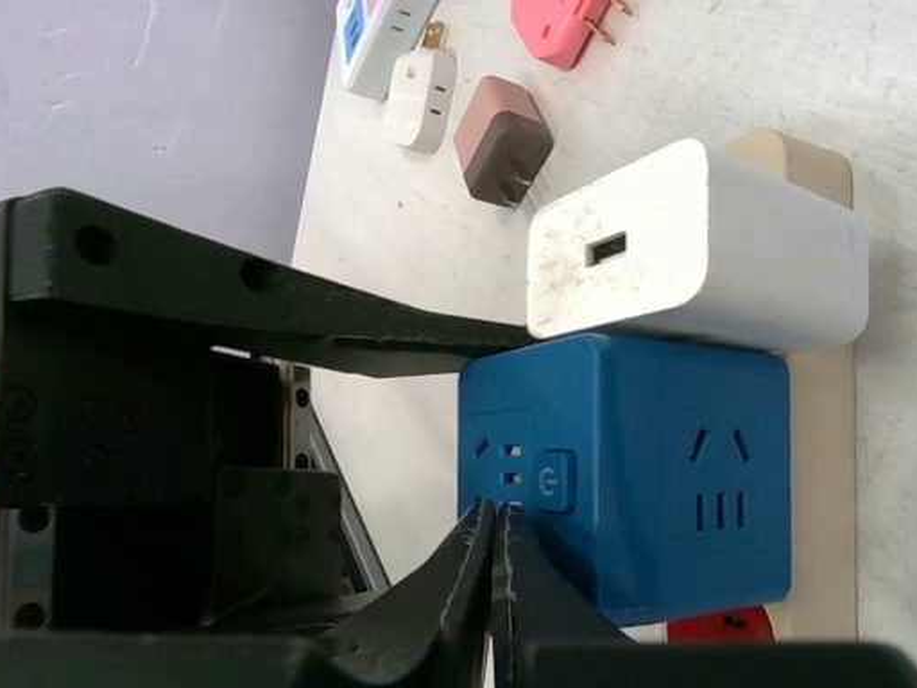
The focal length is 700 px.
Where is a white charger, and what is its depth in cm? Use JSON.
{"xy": [690, 242], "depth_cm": 12.7}
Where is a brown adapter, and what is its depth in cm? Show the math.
Position in the image: (502, 138)
Endpoints: (474, 197), (527, 91)
Span in pixels = √((527 − 474)² + (197 − 91)²) = 119 px
Real span ≈ 5.5 cm
Depth = focal length × real span ÷ span in pixels = 700 × 5.5 ÷ 119 = 32.4 cm
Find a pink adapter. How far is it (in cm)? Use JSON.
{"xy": [554, 27], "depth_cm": 29.5}
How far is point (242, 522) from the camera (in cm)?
18.1
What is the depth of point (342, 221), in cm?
58.0
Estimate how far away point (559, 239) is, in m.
0.16
